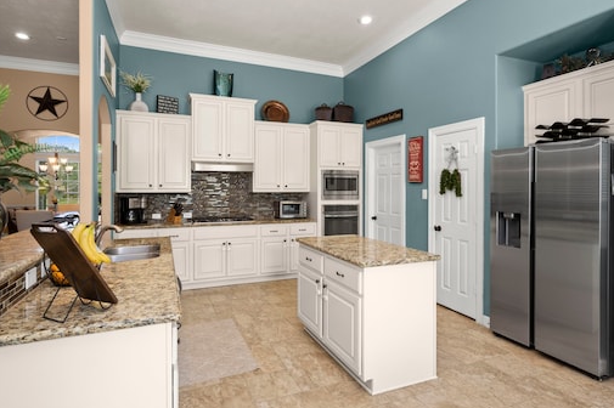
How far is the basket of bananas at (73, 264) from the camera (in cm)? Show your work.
Edge pixels: (43, 223), (104, 304)
Real span ≈ 37.0 cm
Span in the image = √((104 − 43)² + (304 − 223)²) = 101 px
Focal length ≈ 350 px
Depth = focal length × real span ÷ span in the image = 350 × 37.0 ÷ 101 = 128.2 cm
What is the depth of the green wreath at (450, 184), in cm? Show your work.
Edge pixels: (457, 168), (457, 197)
Real span ≈ 30.5 cm
Span in the image = 197 − 168 = 29 px
Depth = focal length × real span ÷ span in the image = 350 × 30.5 ÷ 29 = 368.1 cm
